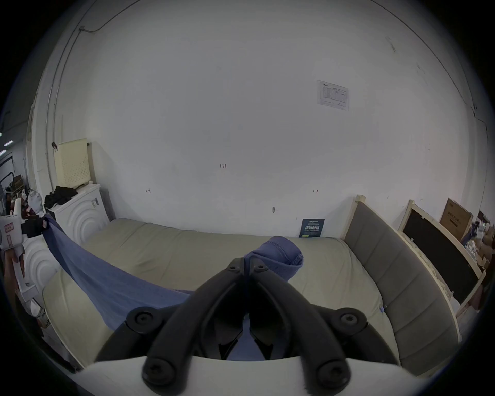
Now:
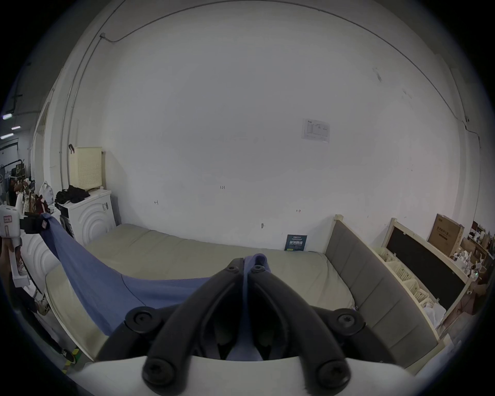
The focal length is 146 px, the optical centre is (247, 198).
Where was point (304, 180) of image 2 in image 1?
[322, 154]
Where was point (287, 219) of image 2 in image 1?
[302, 201]
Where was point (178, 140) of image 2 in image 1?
[166, 115]
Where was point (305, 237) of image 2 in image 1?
[322, 221]
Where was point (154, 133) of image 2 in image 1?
[140, 112]
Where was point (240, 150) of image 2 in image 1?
[243, 120]
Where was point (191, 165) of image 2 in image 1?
[184, 142]
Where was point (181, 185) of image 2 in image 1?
[174, 168]
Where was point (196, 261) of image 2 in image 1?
[197, 258]
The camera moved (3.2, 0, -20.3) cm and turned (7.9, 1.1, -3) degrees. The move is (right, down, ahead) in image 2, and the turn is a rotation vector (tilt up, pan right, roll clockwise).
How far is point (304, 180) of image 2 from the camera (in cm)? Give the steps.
Match in image 1: (322, 154)
Lens distortion: too large to triangulate
Depth ≈ 106.3 cm
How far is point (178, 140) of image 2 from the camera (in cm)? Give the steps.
Match in image 1: (166, 115)
Lens distortion: too large to triangulate
Depth ≈ 106.1 cm
